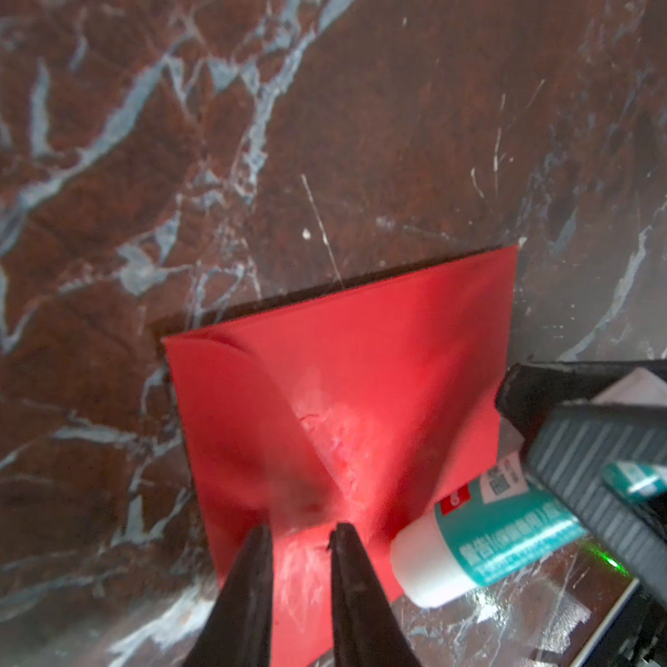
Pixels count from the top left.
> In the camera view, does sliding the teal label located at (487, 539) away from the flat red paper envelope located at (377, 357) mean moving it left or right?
Right
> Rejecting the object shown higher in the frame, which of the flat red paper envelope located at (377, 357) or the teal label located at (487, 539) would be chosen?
The teal label
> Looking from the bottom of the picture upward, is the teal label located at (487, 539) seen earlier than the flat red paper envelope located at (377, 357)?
Yes
